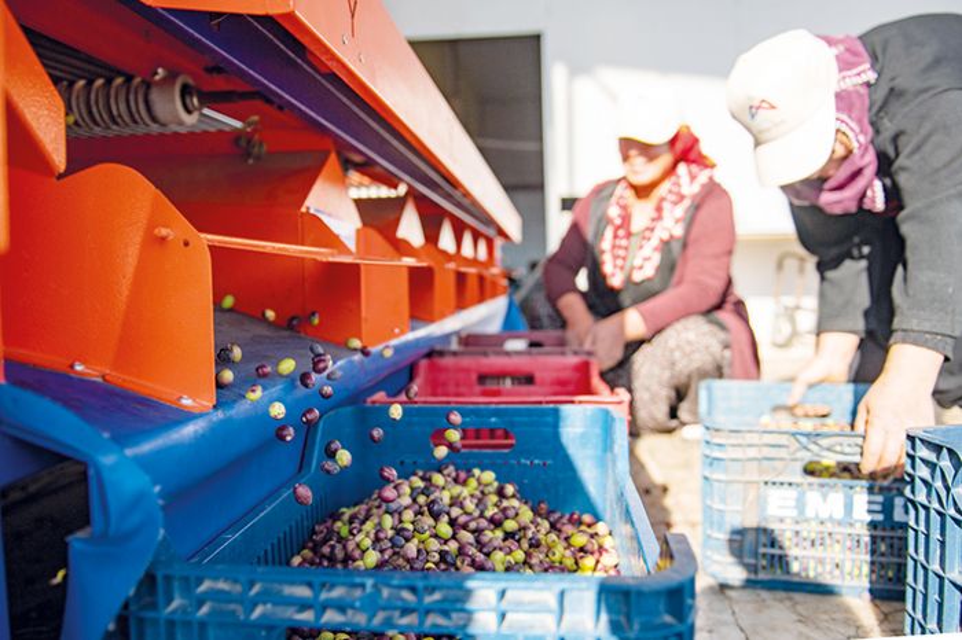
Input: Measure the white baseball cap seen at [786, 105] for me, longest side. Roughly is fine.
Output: 0.3 m
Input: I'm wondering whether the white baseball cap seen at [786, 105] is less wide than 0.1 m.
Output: no
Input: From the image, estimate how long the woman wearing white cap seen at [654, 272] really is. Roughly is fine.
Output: 0.9 m
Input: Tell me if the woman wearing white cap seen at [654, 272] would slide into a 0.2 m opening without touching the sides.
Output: no
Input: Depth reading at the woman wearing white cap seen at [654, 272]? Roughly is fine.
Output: 2.6 m
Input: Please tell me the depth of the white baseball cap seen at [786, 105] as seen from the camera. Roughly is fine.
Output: 1.6 m
